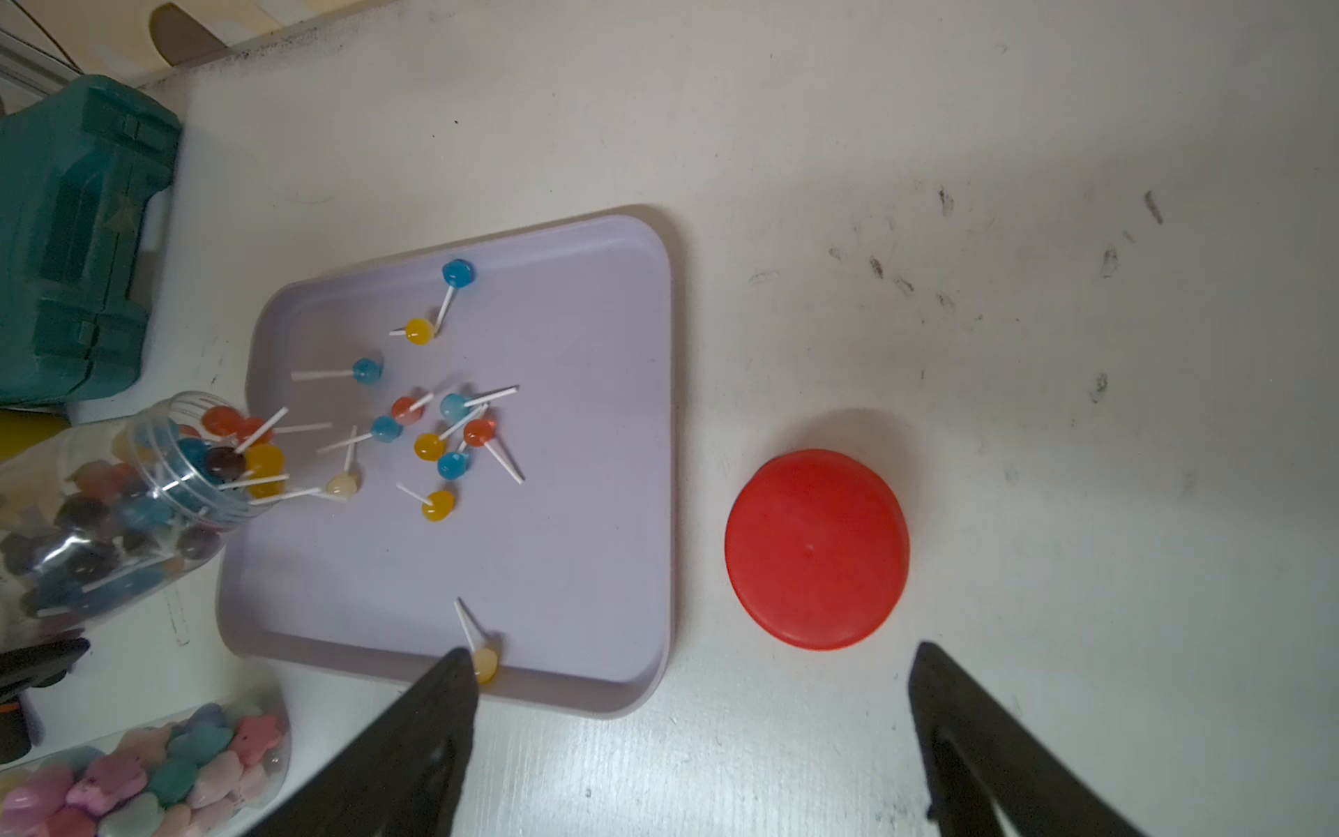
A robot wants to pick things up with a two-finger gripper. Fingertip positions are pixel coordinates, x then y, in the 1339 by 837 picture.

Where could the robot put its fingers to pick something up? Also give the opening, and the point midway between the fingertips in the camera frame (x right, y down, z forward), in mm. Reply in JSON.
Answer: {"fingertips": [[728, 477], [918, 616]], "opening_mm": 87, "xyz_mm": [55, 50, 192]}

